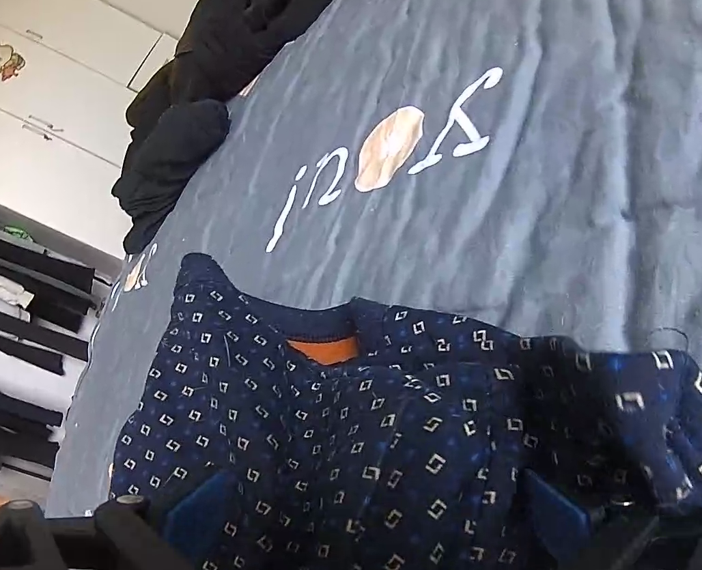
Input: Tell me the distance from the viewpoint to point (569, 57).
A. 11.2 cm
B. 39.9 cm
C. 21.1 cm
D. 75.6 cm
Output: C
Input: camera to point (59, 216) distance pls
A. 99.7 cm
B. 187.9 cm
Output: B
Input: Please tell me the depth of point (669, 10) as seen from the camera.
A. 16.9 cm
B. 7.9 cm
Output: A
Input: Camera-to-point (229, 131) range?
A. 37.8 cm
B. 13.5 cm
C. 22.6 cm
D. 63.3 cm
Output: D
